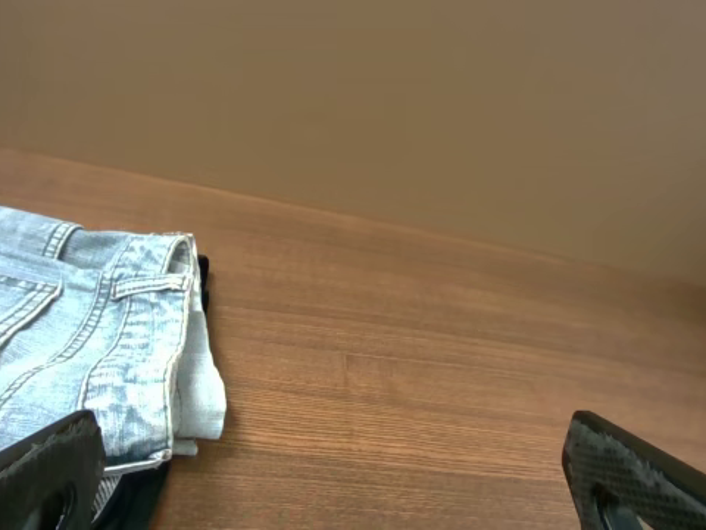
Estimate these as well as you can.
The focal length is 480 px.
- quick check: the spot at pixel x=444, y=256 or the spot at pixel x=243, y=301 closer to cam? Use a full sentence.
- Looking at the spot at pixel x=444, y=256 and the spot at pixel x=243, y=301, what sits nearer the lens is the spot at pixel x=243, y=301.
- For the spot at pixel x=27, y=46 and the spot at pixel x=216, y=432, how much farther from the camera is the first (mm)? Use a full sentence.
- The depth of the spot at pixel x=27, y=46 minus the depth of the spot at pixel x=216, y=432 comes out to 223 millimeters.
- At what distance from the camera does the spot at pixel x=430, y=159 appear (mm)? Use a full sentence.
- The spot at pixel x=430, y=159 is at a depth of 597 millimeters.
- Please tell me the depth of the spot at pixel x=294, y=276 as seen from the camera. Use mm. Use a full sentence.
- The z-distance from the camera to the spot at pixel x=294, y=276 is 467 millimeters.
